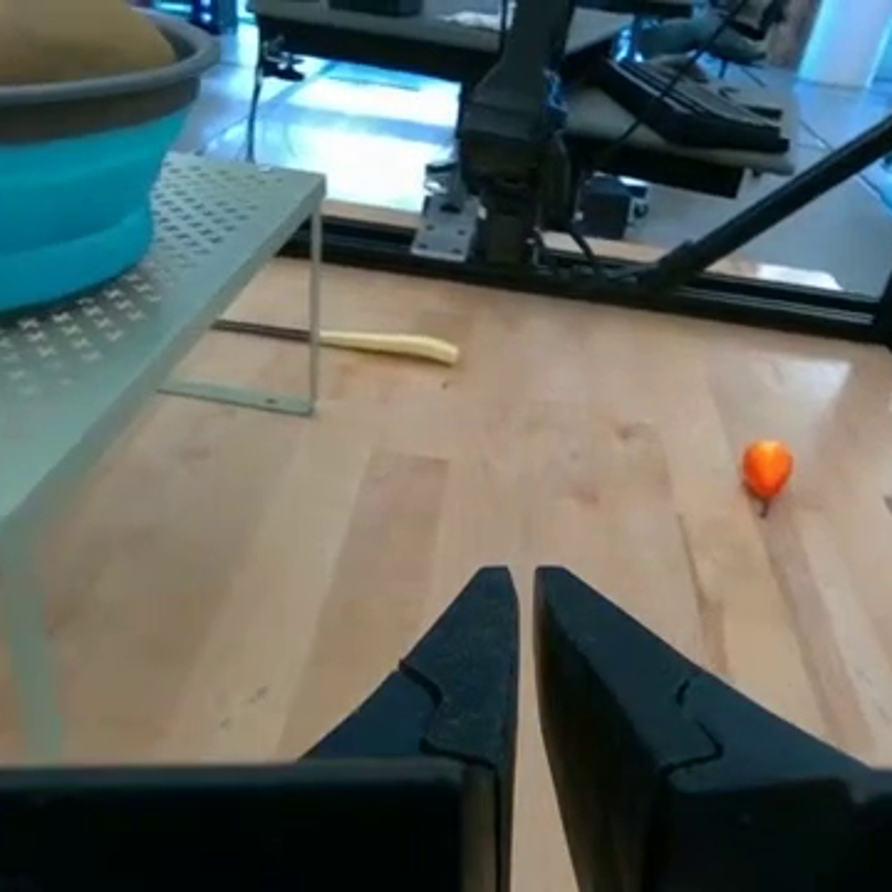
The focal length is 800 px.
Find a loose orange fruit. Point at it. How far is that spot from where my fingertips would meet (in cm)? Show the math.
Where the fingertips would meet: pixel (519, 594), depth: about 11.0 cm
Loose orange fruit: pixel (766, 464), depth: about 49.4 cm
Forward = object depth - fingertip depth = 49.4 - 11.0 = 38.4 cm
Right of the fingertips: about 18.9 cm
Down from the fingertips: about -1.3 cm
Total distance = sqrt(forward^2 + right^2 + down^2) = sqrt(38.4^2 + 18.9^2 + (-1.3)^2) = 42.8 cm
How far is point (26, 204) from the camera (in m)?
0.232
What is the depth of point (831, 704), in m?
0.370
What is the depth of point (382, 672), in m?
0.358
